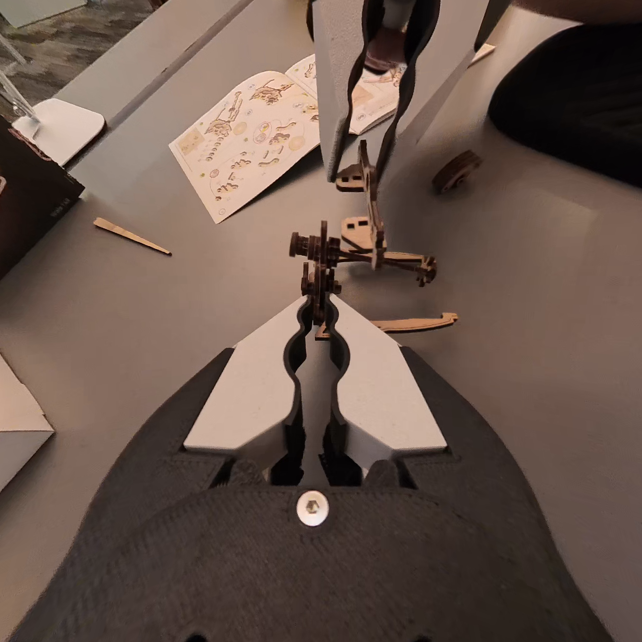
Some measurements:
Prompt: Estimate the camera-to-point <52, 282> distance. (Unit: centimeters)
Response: I'd say 24.4 cm.

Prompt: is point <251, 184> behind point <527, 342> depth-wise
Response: Yep

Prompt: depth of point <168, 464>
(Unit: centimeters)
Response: Somewhere near 6.1 cm.

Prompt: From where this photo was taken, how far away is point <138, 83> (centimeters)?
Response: It's about 35.4 cm away.

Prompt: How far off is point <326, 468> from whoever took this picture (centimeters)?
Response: I'd estimate 14.9 cm.

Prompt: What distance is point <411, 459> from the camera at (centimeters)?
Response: The depth is 6.2 cm.

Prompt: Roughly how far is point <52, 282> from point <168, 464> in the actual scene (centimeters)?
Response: Estimated: 28.6 cm.

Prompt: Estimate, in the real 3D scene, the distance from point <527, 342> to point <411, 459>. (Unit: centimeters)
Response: About 13.6 cm.

